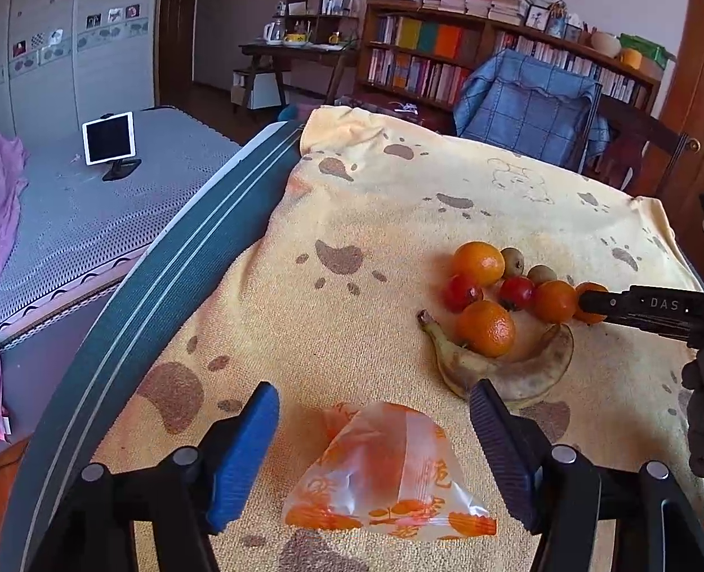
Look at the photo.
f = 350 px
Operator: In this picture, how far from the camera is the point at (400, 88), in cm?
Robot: It's 176.8 cm away.
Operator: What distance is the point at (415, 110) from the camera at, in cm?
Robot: It's roughly 151.7 cm from the lens.
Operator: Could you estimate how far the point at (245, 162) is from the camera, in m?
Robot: That's 0.417 m.
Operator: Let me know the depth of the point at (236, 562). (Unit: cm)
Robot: Depth: 11.6 cm.
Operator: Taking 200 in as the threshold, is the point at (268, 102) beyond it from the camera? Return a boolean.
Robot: False
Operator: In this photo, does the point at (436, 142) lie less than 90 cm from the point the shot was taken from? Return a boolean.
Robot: True
